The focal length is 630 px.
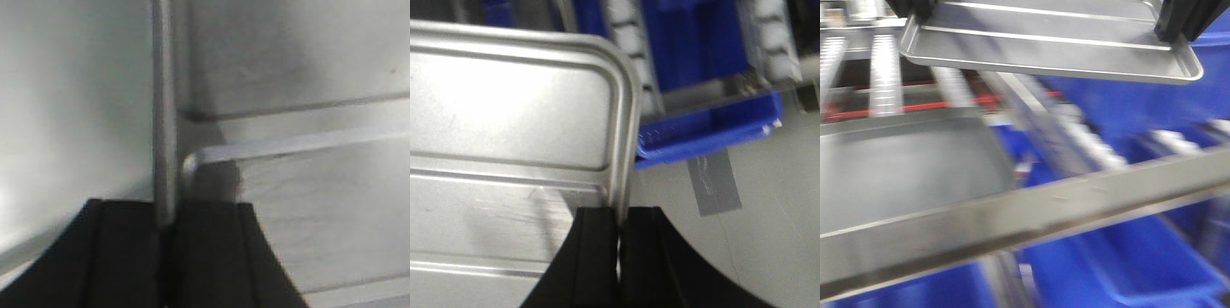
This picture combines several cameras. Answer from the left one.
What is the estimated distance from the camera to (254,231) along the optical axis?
107 mm

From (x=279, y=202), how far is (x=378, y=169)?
0.96 inches

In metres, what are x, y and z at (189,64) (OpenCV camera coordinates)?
(-0.003, -0.018, 0.130)

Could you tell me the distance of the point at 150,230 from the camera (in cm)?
10.4

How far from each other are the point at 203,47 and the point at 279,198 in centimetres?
4.3

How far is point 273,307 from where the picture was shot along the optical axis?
87 mm

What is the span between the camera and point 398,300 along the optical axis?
18.1cm

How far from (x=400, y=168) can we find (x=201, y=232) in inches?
2.76

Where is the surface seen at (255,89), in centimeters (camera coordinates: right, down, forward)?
(1.1, -1.4, 13.5)

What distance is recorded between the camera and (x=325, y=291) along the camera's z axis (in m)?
0.174

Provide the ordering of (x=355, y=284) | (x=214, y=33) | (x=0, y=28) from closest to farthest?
(x=214, y=33)
(x=355, y=284)
(x=0, y=28)

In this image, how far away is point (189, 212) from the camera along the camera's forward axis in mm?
107

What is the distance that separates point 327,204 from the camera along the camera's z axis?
157 millimetres

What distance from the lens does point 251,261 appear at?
0.099 m

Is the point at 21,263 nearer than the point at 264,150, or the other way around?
the point at 264,150

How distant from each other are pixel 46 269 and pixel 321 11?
0.076 metres

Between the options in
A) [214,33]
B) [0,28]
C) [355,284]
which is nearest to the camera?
[214,33]

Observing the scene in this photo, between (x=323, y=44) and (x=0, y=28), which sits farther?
(x=0, y=28)

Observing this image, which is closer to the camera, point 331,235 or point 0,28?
point 331,235

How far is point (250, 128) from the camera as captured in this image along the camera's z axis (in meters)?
0.139

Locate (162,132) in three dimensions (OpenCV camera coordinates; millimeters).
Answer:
(-8, -4, 112)

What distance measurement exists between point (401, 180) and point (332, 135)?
0.027 m

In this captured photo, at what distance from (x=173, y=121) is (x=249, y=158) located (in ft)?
0.090
